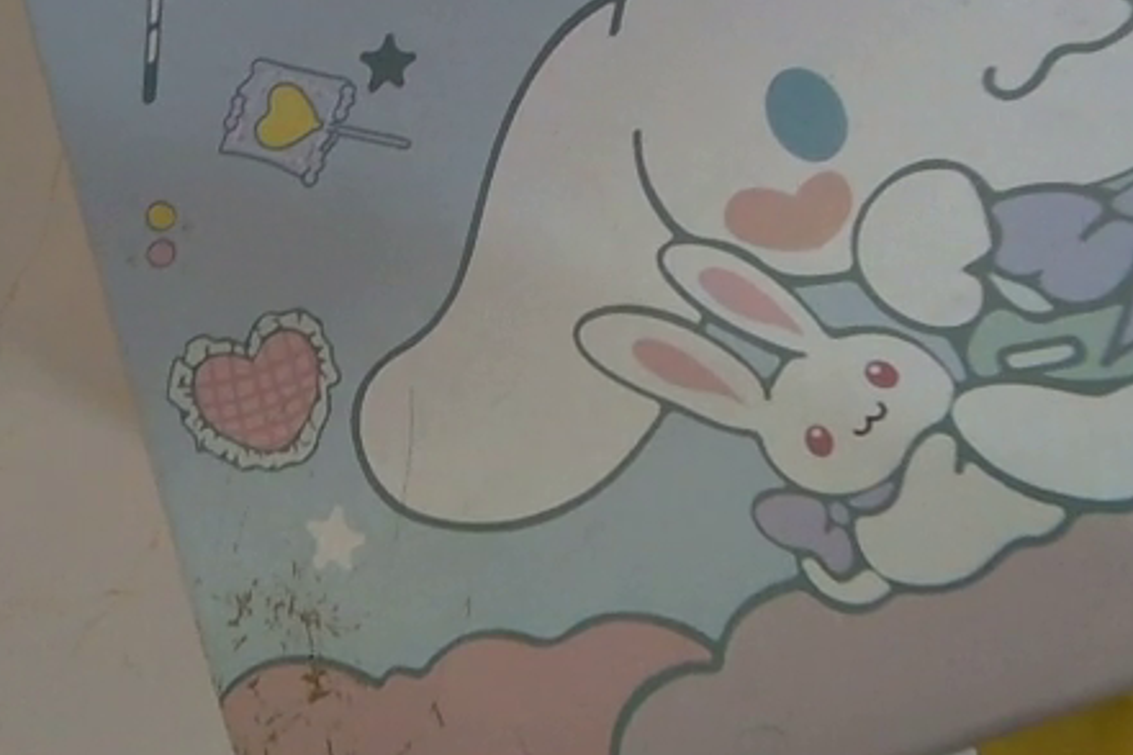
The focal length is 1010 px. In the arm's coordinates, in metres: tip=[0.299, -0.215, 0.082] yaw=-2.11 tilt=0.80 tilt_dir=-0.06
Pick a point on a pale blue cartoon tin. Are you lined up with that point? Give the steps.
Pale blue cartoon tin: pixel (705, 204)
Going straight down, the gripper lands at: (465, 679)
Offset right in the image ≈ 0.028 m
Offset up in the image ≈ 0.038 m
Image right, in the arm's axes = (cos(yaw), sin(yaw)) = (cos(-2.11), sin(-2.11)) = (-0.513, -0.858)
Image up, in the arm's axes = (-sin(yaw), cos(yaw)) = (0.858, -0.513)
Move = offset right · image right + offset up · image up = 0.028 · (-0.513, -0.858) + 0.038 · (0.858, -0.513) = (0.018, -0.044) m
Goal = tip + move = (0.299, -0.215) + (0.018, -0.044) = (0.317, -0.259) m
Length of the move = √(0.018² + (-0.044)²) = 0.048 m
Lined up (within 0.02 m)? 0.048 ≥ 0.02, so no
